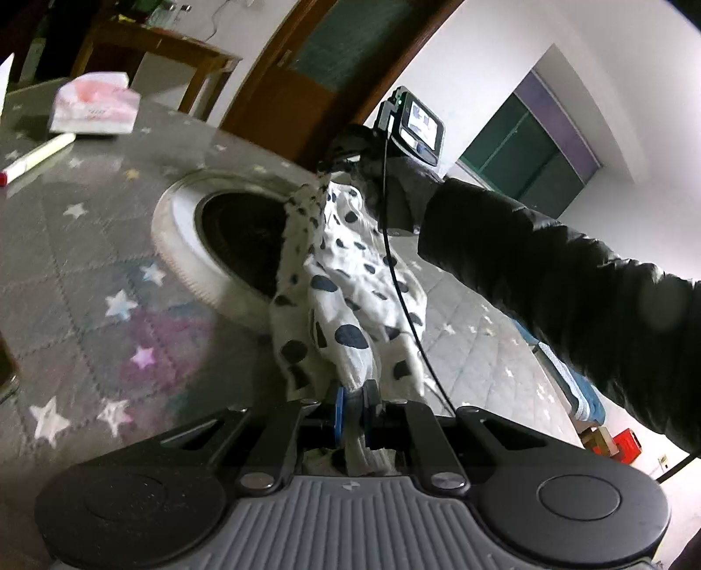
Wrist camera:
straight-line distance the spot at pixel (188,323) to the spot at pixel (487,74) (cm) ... 264.2
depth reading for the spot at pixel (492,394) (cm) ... 40.3
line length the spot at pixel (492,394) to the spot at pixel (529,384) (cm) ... 17.8
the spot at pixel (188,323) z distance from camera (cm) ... 20.9
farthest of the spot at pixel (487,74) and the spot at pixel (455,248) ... spot at pixel (487,74)
